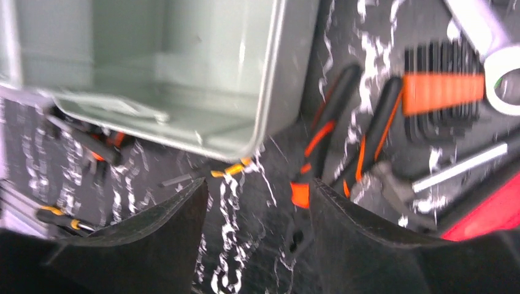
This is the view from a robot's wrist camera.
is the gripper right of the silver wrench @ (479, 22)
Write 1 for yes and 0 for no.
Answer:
0
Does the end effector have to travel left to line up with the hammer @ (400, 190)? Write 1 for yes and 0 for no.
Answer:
0
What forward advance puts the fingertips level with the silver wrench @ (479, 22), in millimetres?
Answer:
~99 millimetres.
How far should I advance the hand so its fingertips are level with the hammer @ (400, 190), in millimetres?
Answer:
~28 millimetres.
